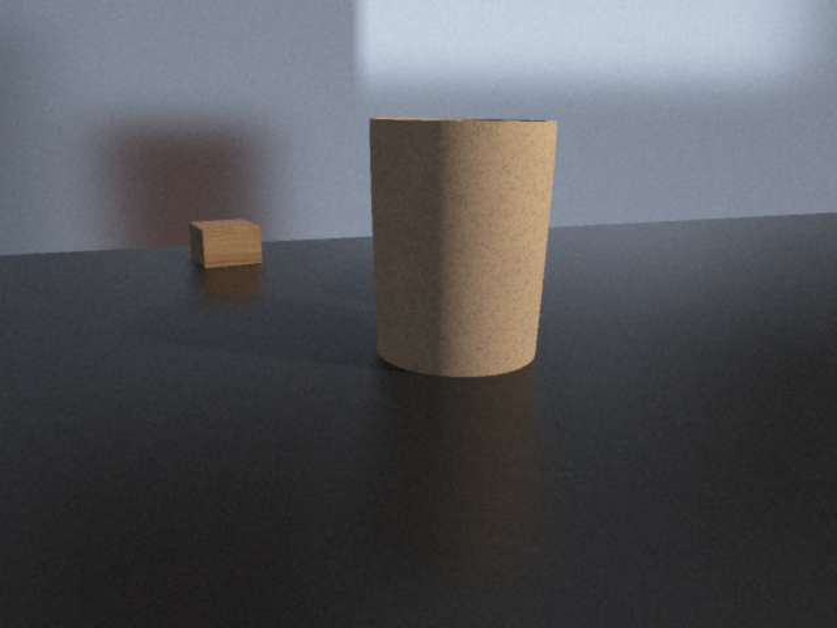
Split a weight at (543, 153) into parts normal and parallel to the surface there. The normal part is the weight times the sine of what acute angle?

1°

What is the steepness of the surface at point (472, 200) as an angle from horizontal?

88°

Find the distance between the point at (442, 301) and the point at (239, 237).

248 millimetres

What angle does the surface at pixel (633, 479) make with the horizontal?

0°

